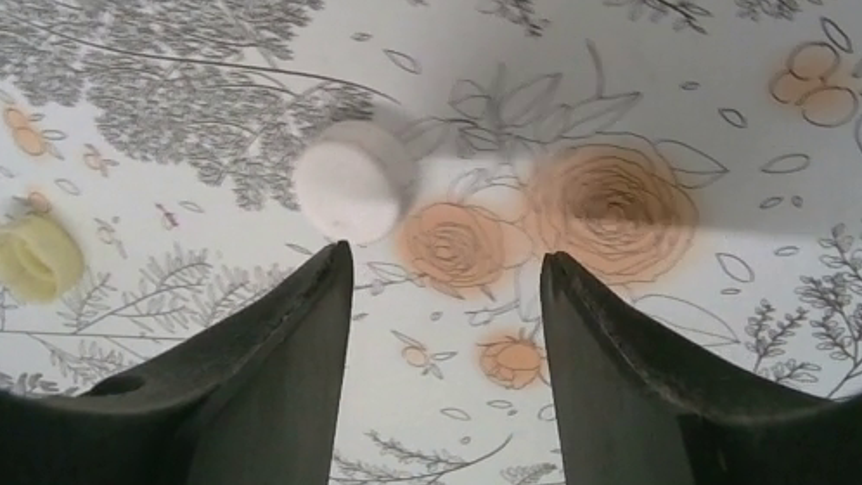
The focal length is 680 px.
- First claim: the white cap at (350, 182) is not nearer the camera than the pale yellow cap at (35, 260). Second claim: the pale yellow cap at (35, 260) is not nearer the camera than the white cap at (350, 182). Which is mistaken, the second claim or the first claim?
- the first claim
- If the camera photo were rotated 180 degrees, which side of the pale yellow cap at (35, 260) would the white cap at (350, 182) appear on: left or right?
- left
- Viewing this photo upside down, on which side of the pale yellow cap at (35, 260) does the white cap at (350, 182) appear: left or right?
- left
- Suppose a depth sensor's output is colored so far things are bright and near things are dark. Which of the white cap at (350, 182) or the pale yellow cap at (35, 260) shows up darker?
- the white cap
